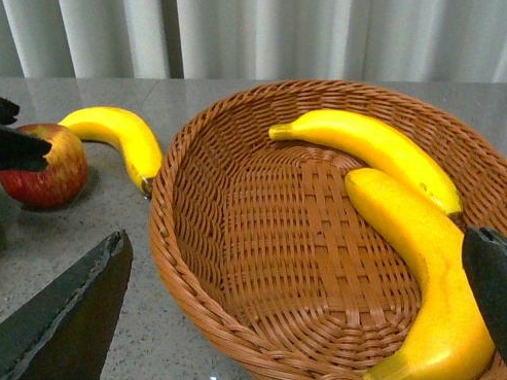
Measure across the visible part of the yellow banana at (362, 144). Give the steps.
Physical span ≈ 15.9 cm
Edges: (298, 117), (453, 184)
Apparent span = √((453 - 298)² + (184 - 117)²) = 169 px
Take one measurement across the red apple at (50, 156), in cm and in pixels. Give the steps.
Physical span ≈ 7.3 cm
Edges: (27, 204), (65, 126)
Apparent span = √((65 - 27)² + (204 - 126)²) = 87 px
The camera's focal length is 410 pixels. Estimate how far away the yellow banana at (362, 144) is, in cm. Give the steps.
Depth = focal length × physical span / apparent span = 410 × 15.9 / 169 = 38.6 cm
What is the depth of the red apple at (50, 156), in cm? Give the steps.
Depth = focal length × physical span / apparent span = 410 × 7.3 / 87 = 34.4 cm
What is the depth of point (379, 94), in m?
0.413
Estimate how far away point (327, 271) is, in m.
0.285
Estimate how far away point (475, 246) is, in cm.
9.9
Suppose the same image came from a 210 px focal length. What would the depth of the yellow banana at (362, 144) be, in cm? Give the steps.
Depth = focal length × physical span / apparent span = 210 × 15.9 / 169 = 19.8 cm
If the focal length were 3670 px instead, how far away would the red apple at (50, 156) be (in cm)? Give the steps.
Depth = focal length × physical span / apparent span = 3670 × 7.3 / 87 = 307.9 cm
